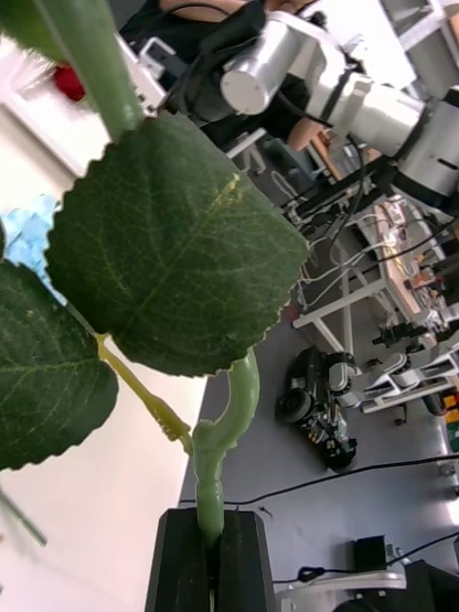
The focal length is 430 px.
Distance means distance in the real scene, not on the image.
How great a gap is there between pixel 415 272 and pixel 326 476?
1712 millimetres

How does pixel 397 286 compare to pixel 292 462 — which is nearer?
pixel 292 462

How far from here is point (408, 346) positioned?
2516 mm

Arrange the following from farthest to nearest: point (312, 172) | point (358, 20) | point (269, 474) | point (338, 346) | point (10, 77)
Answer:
point (312, 172)
point (338, 346)
point (358, 20)
point (269, 474)
point (10, 77)

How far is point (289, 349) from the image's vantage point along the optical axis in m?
2.846

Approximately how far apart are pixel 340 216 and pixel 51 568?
3.017ft

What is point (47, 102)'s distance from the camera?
69.6 cm

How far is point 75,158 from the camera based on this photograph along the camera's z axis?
65.0 cm

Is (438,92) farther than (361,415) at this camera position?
Yes

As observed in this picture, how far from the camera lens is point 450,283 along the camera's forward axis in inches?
116.65

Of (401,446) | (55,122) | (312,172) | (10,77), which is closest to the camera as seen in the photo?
(10,77)

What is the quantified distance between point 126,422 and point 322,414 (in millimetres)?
2018

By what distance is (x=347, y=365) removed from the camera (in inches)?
101.86

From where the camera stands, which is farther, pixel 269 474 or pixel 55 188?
pixel 269 474

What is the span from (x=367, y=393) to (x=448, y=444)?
2.837 metres

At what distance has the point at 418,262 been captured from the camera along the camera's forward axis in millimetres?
3588

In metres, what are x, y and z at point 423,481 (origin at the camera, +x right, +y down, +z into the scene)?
(1.689, 1.536, 3.808)

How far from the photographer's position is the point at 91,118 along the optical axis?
775 mm

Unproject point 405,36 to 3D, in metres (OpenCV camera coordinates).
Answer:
(1.891, -2.901, 4.682)

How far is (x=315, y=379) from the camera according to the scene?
251.5 cm

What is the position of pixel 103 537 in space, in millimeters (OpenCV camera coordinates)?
(-138, 253, 463)

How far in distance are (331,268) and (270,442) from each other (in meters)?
2.218

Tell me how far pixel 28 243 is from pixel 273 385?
2134 millimetres
